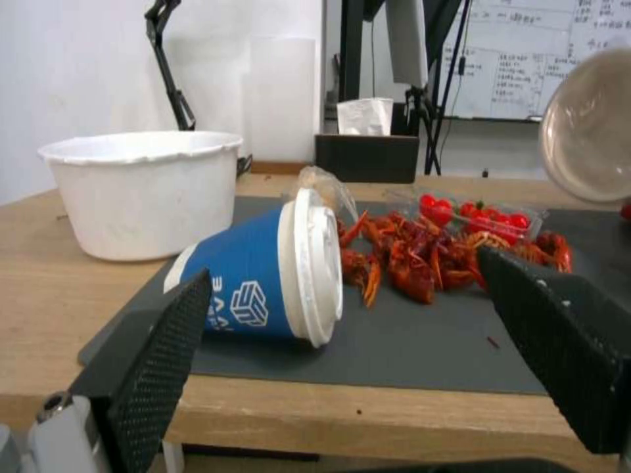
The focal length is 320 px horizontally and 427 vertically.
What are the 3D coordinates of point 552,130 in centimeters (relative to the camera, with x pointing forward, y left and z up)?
(44.3, -33.3, 11.5)

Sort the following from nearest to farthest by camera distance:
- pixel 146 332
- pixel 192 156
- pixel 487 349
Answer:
pixel 146 332 → pixel 487 349 → pixel 192 156

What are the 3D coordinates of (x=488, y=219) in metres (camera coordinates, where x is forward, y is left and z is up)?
(0.410, -0.223, 0.019)

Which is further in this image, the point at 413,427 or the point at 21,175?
the point at 21,175

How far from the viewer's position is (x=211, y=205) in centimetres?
38.2

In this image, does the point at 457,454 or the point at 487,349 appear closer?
the point at 457,454

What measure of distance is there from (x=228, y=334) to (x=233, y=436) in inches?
2.76

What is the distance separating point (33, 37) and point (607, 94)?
43.99 inches

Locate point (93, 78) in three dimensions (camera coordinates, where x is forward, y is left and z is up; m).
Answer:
(0.768, 0.537, 0.293)

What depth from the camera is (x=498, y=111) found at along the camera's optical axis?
7.828 feet

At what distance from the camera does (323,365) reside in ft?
0.737

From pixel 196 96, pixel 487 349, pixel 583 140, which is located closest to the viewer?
pixel 487 349

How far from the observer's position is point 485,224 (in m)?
0.391

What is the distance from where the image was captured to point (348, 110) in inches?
28.55

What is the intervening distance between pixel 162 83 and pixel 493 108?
2.395 m

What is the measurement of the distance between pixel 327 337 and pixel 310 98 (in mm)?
586

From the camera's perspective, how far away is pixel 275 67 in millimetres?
709

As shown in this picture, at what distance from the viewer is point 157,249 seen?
35.3 cm

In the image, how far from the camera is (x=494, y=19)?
221.5 cm

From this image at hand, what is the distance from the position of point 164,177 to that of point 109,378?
0.288 meters

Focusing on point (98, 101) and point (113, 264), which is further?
point (98, 101)

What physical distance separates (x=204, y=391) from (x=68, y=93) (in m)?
0.857

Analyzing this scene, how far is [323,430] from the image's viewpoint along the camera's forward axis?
189 millimetres
